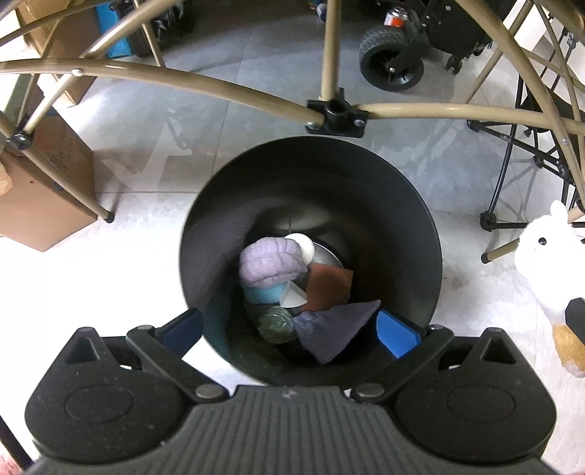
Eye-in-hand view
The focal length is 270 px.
Operator: Tell me how far into the scene the spot at (94, 82) sits, measured from the camera. [centimetres] Format: JSON
Robot: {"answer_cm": 62.1}
Operator: Work out which of the spot at (256, 193) and the spot at (212, 161) is closer to the camera. Format: JSON
Robot: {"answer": "spot at (256, 193)"}
Operator: The spot at (203, 111) is how far from the spot at (370, 22)? [centimetres] Format: JSON
Robot: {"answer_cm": 73.6}
Operator: Does the spot at (336, 181) or the spot at (380, 71) sit farther from the camera? Format: JSON
Robot: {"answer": "spot at (380, 71)"}
Operator: How far is the spot at (256, 193) away from the spot at (380, 71)? [centimetres] Format: JSON
Robot: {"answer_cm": 54.2}
